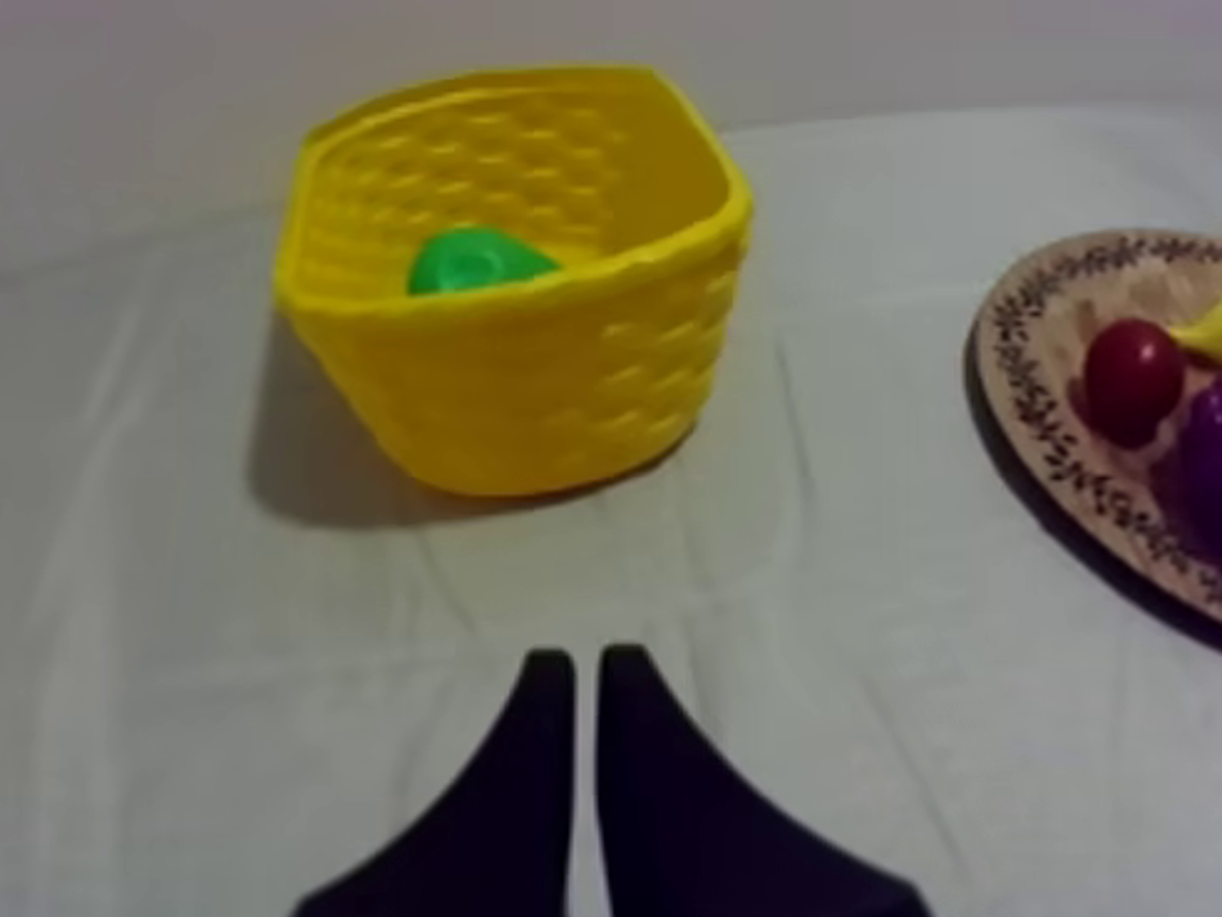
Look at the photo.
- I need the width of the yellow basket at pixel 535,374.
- 182 mm.
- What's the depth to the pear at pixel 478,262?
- 453 mm.
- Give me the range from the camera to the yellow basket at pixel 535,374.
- 353 mm.
